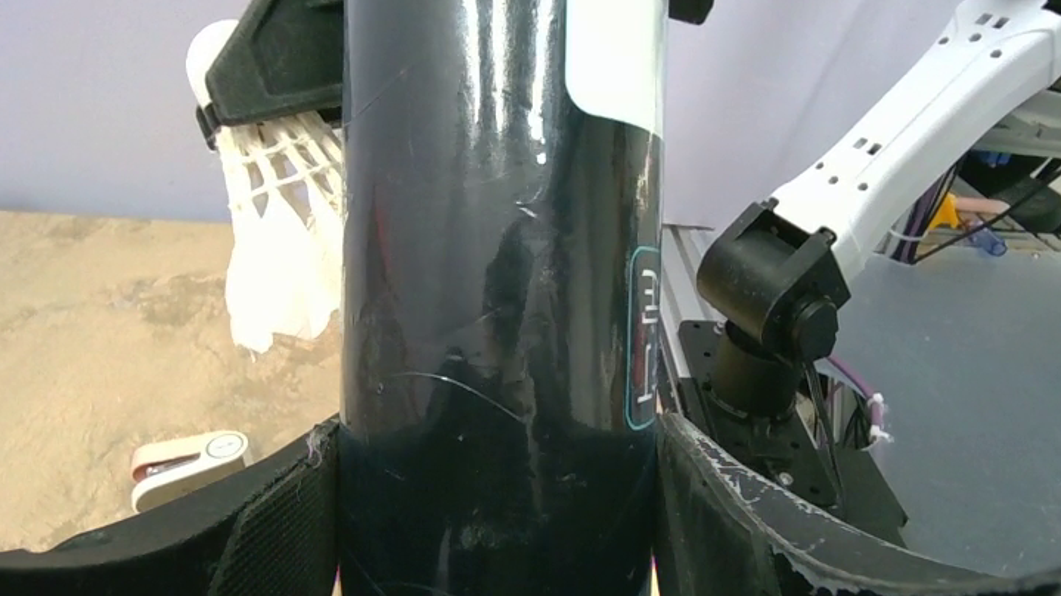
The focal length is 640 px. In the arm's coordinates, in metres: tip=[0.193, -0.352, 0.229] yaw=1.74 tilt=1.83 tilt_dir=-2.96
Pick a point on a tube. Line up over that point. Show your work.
Tube: pixel (502, 53)
Spot straight below the gripper: (516, 428)
Gap right in the image ~ -0.003 m
Gap up in the image ~ -0.009 m (measured in the arm's xy plane; from this camera angle, the point appears above the landing spot)
Image right, in the arm's axes = (cos(yaw), sin(yaw)) = (cos(1.74), sin(1.74)) = (-0.168, 0.986)
Image up, in the arm's axes = (-sin(yaw), cos(yaw)) = (-0.986, -0.168)
Move = gap right * image right + gap up * image up = -0.003 * (-0.168, 0.986) + (-0.009) * (-0.986, -0.168) = (0.009, -0.001) m
Goal = tip + move = (0.193, -0.352) + (0.009, -0.001) = (0.202, -0.353) m
Length of the move = sqrt(0.009**2 + (-0.001)**2) = 0.009 m
Already lined up (within 0.02 m)? 0.009 < 0.02, so yes
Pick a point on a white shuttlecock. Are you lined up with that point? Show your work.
White shuttlecock: pixel (281, 154)
Spot straight below the gripper: (516, 428)
Gap right in the image ~ -0.062 m
Gap up in the image ~ 0.047 m
Image right, in the arm's axes = (cos(yaw), sin(yaw)) = (cos(1.74), sin(1.74)) = (-0.168, 0.986)
Image up, in the arm's axes = (-sin(yaw), cos(yaw)) = (-0.986, -0.168)
Move = gap right * image right + gap up * image up = -0.062 * (-0.168, 0.986) + 0.047 * (-0.986, -0.168) = (-0.036, -0.069) m
Goal = tip + move = (0.193, -0.352) + (-0.036, -0.069) = (0.157, -0.421) m
Length of the move = sqrt((-0.036)**2 + (-0.069)**2) = 0.078 m
Lined up (within 0.02 m)? 0.078 >= 0.02, so no
